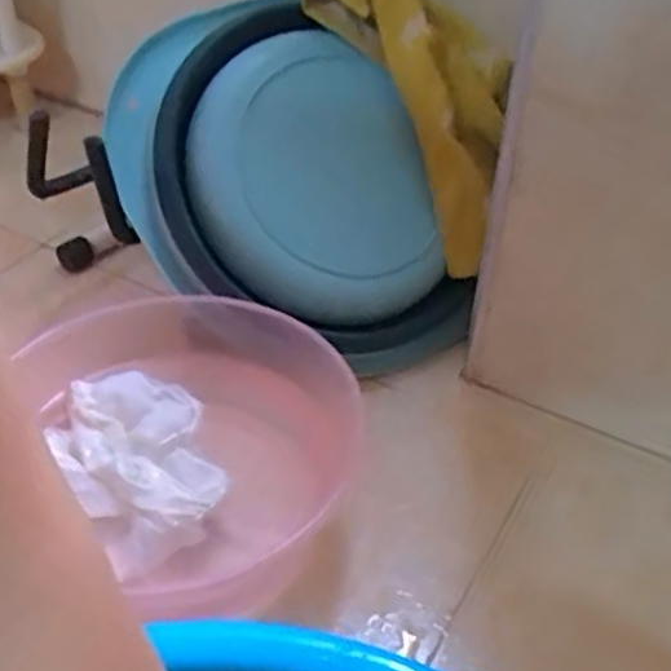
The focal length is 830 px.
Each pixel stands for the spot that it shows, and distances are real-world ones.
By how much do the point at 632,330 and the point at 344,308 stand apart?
0.27 m

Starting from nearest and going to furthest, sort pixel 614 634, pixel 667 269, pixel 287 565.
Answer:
pixel 614 634, pixel 287 565, pixel 667 269

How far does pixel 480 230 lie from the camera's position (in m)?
0.74

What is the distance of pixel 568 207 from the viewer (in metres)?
0.72

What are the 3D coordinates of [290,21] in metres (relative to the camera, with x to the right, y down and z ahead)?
(-0.041, -0.283, 0.747)

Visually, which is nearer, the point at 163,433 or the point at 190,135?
the point at 163,433

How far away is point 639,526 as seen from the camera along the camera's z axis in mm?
668

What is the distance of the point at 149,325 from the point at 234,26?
0.932 ft

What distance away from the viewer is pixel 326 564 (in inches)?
25.12

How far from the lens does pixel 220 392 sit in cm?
71.0

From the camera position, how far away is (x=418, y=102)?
29.42 inches

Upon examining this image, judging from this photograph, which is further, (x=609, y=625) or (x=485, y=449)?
(x=485, y=449)

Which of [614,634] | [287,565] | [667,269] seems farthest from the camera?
[667,269]

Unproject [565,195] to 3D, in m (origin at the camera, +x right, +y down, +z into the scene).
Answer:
(0.196, -0.119, 0.710)

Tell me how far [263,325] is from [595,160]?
0.30 metres

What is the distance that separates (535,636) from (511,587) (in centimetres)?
4.0

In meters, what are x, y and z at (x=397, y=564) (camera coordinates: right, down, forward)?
(0.047, 0.175, 0.637)

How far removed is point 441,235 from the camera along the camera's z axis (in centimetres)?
75.9

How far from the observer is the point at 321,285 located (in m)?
0.74

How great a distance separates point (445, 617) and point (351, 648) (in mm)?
227

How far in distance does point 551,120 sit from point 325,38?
0.22m

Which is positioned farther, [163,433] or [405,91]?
[405,91]

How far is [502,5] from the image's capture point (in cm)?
79.2
